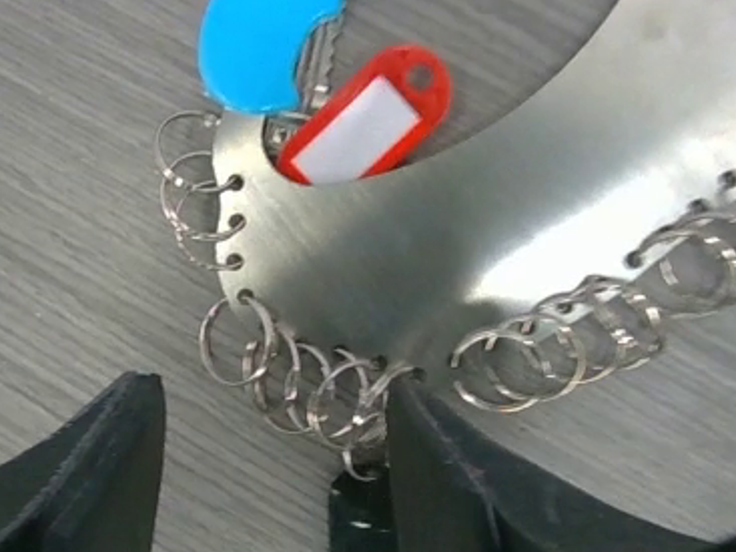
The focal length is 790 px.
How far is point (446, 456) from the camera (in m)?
0.105
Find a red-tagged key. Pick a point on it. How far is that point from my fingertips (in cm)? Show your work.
Where the fingertips would meet: pixel (272, 404), depth ≈ 14.9 cm
Red-tagged key: pixel (398, 97), depth ≈ 18.7 cm
Forward = object depth − fingertip depth = 18.7 − 14.9 = 3.8 cm
Right of the fingertips ≈ 2.9 cm
Down from the fingertips ≈ -6.8 cm
Straight-line distance = √(forward² + right² + down²) = √(3.8² + 2.9² + (-6.8)²) = 8.3 cm
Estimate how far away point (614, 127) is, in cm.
18.5
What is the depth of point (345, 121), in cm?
18.9
